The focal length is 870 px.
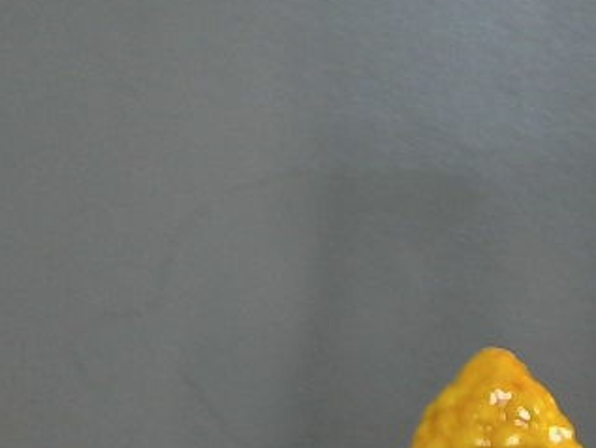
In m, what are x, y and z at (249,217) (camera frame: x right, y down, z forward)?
(-0.012, -0.002, 0.231)

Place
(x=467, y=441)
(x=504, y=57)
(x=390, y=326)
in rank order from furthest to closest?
(x=504, y=57) > (x=390, y=326) > (x=467, y=441)

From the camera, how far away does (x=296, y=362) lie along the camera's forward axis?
0.215 m

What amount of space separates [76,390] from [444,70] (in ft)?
0.415

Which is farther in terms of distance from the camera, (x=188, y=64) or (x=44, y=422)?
(x=188, y=64)

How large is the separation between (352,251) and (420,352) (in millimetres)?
32

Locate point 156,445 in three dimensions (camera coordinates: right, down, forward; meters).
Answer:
(-0.034, 0.054, 0.214)

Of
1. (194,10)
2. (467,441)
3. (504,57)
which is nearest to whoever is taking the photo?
(467,441)

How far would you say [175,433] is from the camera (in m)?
0.214

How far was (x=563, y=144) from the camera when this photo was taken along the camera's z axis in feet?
0.732

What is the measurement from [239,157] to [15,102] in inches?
2.58

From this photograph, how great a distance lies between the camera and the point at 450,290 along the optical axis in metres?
0.214

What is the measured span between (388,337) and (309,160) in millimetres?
53

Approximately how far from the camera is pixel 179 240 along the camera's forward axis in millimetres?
231

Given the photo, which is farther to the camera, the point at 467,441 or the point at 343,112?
the point at 343,112

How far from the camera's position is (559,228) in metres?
0.215

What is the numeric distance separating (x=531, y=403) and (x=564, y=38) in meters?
0.127

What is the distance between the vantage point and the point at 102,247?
0.234 meters

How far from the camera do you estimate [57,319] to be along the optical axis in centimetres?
23.0

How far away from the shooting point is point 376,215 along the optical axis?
0.737 ft

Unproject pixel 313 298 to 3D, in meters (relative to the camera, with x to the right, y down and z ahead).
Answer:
(0.004, 0.019, 0.220)

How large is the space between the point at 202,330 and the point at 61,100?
7.9 cm
